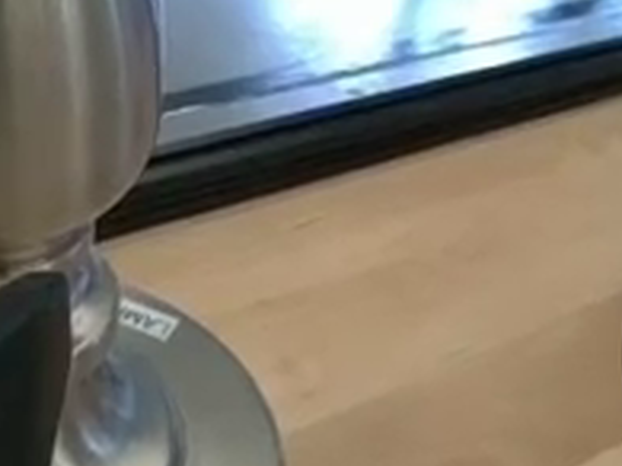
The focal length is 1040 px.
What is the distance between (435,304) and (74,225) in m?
0.209

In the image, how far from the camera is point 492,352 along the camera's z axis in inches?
13.58

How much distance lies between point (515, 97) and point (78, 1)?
0.342 m

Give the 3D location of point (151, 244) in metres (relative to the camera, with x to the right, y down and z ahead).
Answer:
(-0.056, 0.003, 0.360)

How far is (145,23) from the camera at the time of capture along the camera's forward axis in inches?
6.29

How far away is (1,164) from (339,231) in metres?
0.238

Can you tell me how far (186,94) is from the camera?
210.7 cm

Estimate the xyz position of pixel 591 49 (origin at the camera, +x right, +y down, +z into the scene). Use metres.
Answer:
(0.135, -0.090, 0.503)

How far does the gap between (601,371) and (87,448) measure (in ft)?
0.626

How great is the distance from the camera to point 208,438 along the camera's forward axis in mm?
246

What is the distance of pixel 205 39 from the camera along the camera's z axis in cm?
231.3

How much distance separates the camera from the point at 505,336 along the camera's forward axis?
35.2cm

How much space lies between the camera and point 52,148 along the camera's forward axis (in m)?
0.153

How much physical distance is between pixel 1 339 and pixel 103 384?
5.25 inches

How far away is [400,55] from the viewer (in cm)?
239.0

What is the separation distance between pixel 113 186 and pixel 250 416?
10.6 centimetres

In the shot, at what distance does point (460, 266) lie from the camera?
1.241ft

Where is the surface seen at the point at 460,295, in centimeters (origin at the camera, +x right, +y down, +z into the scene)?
(5.1, 2.1, 36.5)
